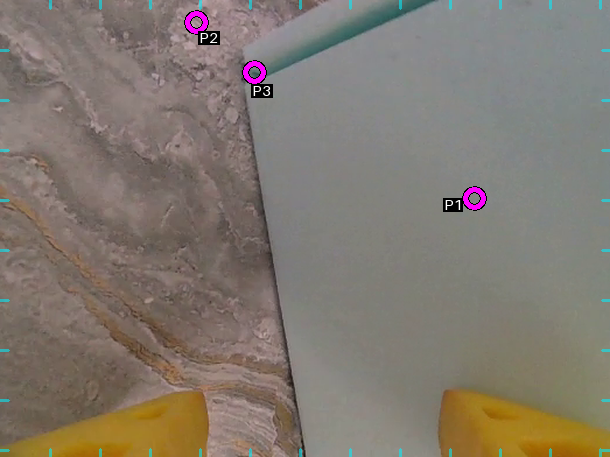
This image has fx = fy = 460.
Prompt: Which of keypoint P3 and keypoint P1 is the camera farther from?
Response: Between keypoint P3 and keypoint P1, the more distant from the lens is keypoint P3.

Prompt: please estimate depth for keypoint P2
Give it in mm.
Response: The scene depth at keypoint P2 is 116 millimeters.

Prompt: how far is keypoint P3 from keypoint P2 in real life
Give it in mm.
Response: Taking depth into account, keypoint P2 and keypoint P3 are 18 millimeters apart.

